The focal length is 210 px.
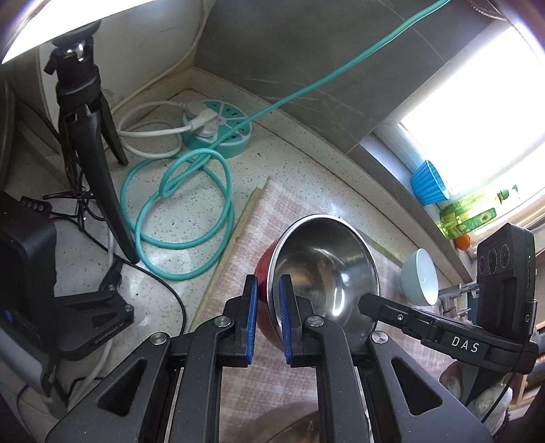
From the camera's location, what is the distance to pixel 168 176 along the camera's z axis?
181 mm

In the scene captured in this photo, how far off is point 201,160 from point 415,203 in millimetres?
457

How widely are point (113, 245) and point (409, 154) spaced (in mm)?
610

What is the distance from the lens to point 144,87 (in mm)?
222

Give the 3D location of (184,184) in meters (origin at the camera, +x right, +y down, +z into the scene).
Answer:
(-0.112, -0.055, 0.258)

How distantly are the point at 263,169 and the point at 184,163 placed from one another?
0.13 meters

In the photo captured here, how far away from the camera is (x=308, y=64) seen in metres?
0.26

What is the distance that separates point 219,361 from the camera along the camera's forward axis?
6.6 cm

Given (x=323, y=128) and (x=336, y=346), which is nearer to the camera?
(x=336, y=346)

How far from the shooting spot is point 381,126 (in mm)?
399

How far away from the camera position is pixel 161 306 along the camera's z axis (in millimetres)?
191

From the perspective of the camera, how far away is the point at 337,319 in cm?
16.6

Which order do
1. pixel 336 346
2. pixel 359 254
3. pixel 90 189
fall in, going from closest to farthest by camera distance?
pixel 336 346 → pixel 90 189 → pixel 359 254

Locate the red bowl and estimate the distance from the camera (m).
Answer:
(322, 273), 0.180 m

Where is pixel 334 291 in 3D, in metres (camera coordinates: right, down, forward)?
(0.060, 0.060, 0.178)

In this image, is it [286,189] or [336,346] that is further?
[286,189]

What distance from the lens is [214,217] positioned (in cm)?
26.0

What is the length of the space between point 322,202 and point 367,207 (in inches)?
5.44
